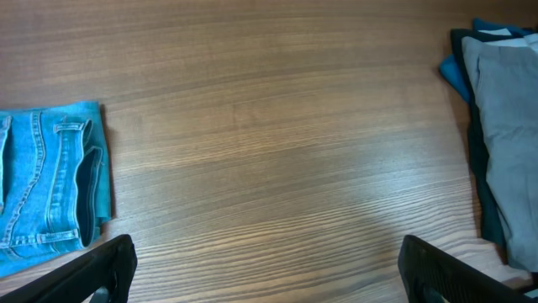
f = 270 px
would 200 mm of forward travel leave the gripper short of the jeans at (55,184)
1: Yes 2: No
1
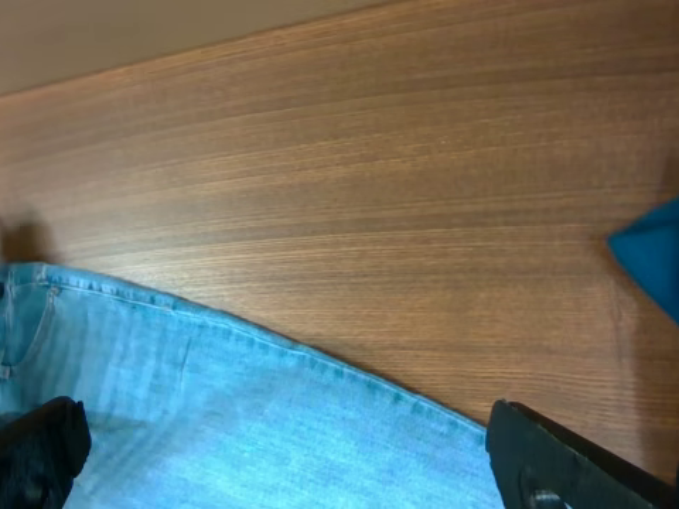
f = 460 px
would 100 mm of forward travel leave the gripper short of the jeans at (242,423)
1: Yes 2: No
1
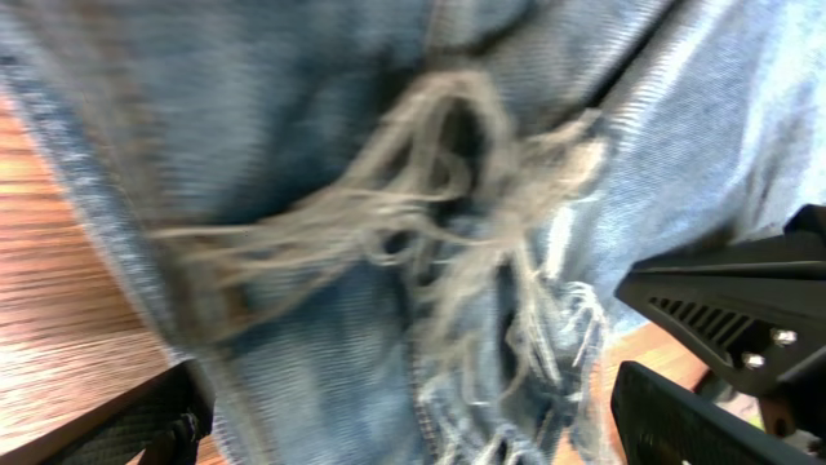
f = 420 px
would 20 mm of forward travel leave the gripper short of the jeans at (377,178)
1: Yes 2: No
1
